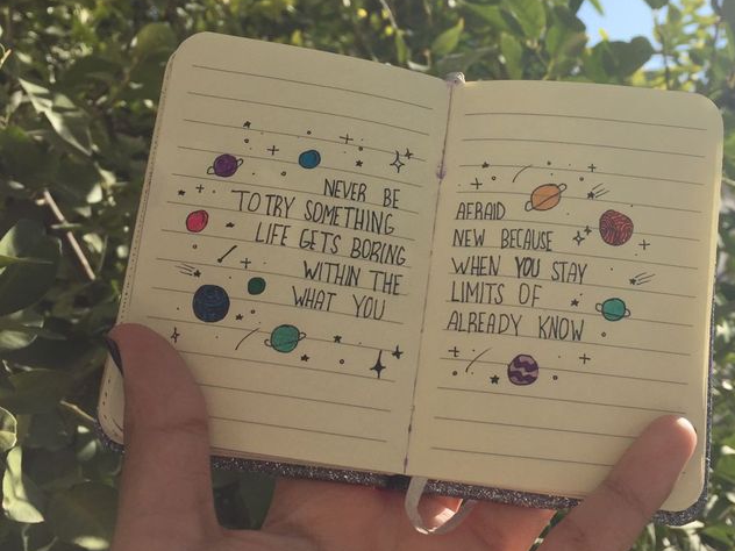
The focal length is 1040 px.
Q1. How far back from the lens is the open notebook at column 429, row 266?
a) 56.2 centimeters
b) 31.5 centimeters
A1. b

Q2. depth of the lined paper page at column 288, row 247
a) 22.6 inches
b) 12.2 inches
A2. b

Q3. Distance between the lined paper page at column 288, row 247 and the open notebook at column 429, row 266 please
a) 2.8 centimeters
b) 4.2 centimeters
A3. b

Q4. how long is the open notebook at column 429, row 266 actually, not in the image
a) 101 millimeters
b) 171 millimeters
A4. b

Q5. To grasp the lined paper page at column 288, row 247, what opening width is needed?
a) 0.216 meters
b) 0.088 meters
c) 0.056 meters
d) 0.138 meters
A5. b

